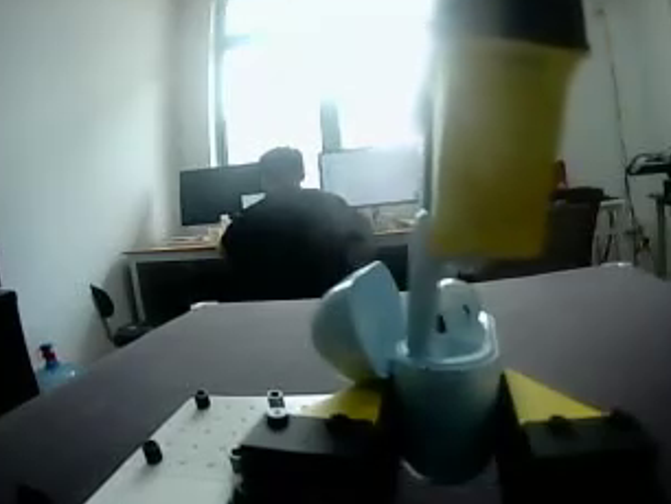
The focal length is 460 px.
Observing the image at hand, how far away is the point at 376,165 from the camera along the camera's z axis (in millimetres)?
2359

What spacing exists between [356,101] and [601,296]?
2.445 meters

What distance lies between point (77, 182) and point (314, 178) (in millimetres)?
1397

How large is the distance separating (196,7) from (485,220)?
341.2 centimetres

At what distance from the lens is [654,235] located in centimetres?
212.1

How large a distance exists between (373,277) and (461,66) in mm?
61

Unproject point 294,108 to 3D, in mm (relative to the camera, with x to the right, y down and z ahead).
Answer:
(-277, -886, 2804)

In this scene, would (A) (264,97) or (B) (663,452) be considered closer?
(B) (663,452)

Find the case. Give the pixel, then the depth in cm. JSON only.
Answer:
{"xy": [439, 410], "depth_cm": 10.0}

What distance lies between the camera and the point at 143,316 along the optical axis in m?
2.424

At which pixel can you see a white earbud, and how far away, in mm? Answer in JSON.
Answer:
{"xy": [461, 307], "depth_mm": 106}

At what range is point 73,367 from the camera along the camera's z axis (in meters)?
1.605

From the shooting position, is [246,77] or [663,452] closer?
[663,452]

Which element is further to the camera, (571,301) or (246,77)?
(246,77)

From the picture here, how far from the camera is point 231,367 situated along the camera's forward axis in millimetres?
437

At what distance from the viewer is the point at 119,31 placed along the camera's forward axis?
2.317 meters

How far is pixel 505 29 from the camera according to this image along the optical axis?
6.0 centimetres

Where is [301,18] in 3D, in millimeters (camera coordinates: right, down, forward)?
(-281, -1482, 2718)

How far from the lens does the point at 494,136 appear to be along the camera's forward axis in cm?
6.7
